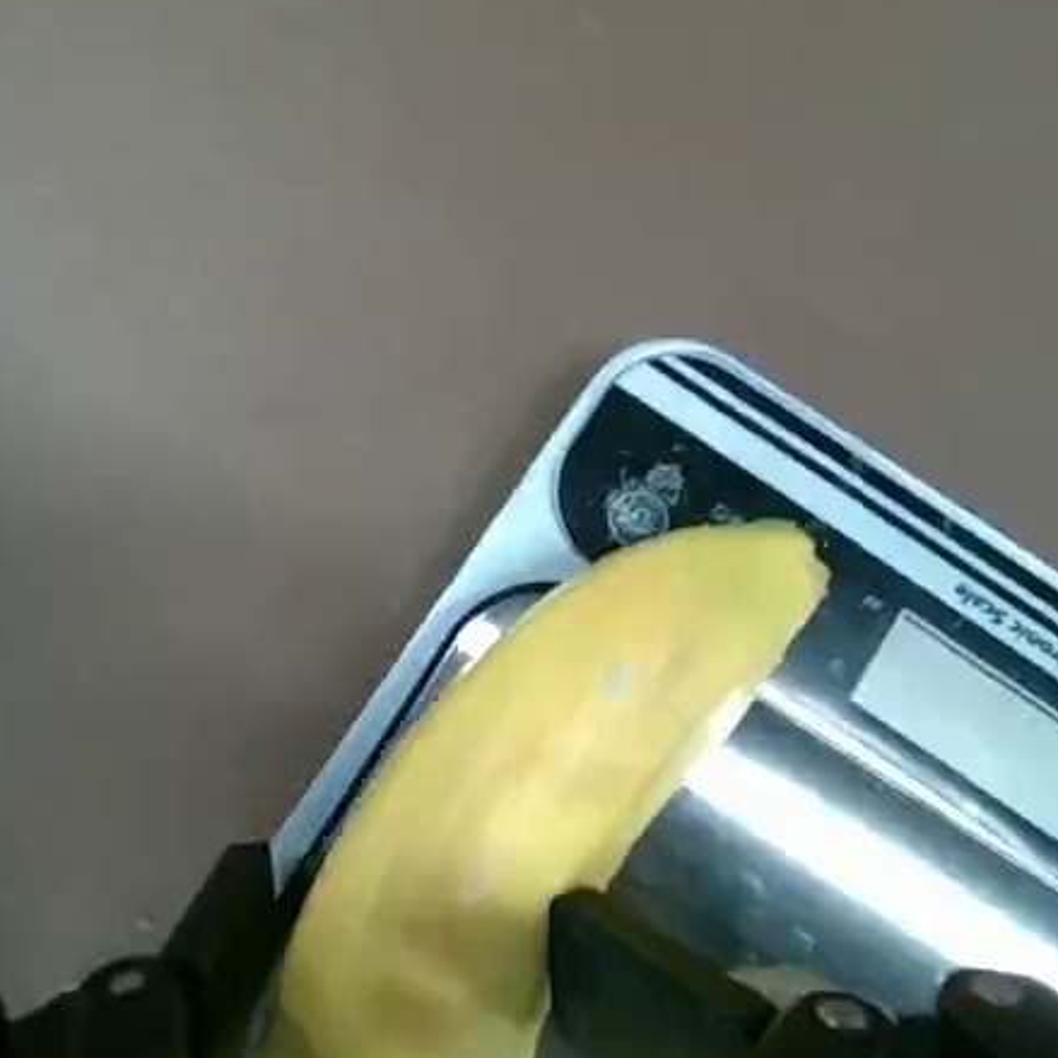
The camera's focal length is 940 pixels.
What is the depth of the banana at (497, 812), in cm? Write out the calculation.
Actual span ≈ 3.6 cm
Edge pixels: (393, 753), (611, 877)
Span in the image = √((611 − 393)² + (877 − 753)²) = 251 px
Distance = focal length × actual span ÷ span in the image = 940 × 3.6 ÷ 251 = 13.5 cm
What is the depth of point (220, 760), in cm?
18.4
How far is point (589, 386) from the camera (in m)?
0.19
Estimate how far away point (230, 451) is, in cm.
19.4
